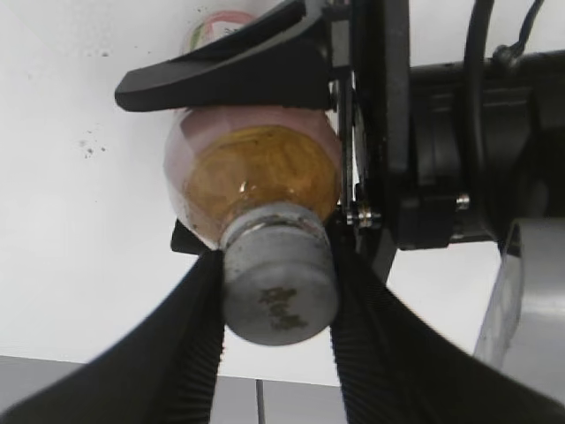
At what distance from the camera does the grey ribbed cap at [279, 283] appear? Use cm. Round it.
approximately 10 cm
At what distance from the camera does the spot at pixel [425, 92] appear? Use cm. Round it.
approximately 12 cm
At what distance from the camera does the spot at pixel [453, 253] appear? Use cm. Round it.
approximately 43 cm
